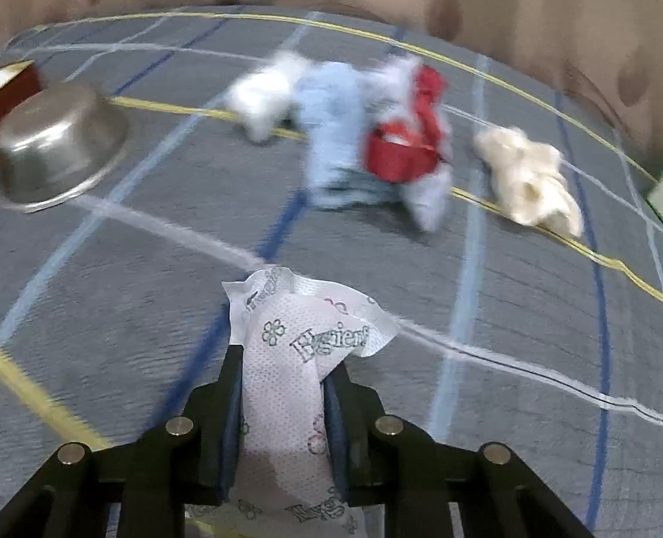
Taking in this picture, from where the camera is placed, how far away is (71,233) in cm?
16.8

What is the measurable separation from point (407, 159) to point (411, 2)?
0.33 meters

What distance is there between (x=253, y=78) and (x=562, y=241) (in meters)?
0.24

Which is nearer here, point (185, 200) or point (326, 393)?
point (326, 393)

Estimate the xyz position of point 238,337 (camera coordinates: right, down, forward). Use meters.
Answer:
(-0.032, 0.024, 0.121)

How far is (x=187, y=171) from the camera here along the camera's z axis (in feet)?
0.68

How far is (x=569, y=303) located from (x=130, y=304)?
24.6 centimetres

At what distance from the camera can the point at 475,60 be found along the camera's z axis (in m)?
0.35

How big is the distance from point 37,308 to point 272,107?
189 millimetres

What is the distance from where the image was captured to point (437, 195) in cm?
18.6

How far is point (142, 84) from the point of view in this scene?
268 mm

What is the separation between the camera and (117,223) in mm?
176

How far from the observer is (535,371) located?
0.525 ft

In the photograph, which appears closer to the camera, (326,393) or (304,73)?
(326,393)

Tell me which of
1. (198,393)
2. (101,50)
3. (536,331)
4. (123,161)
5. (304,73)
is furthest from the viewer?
(101,50)

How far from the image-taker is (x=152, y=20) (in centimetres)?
37.5

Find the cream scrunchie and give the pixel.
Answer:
(527, 172)

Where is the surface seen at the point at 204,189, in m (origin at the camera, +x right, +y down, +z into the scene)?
(-0.073, -0.047, 0.198)
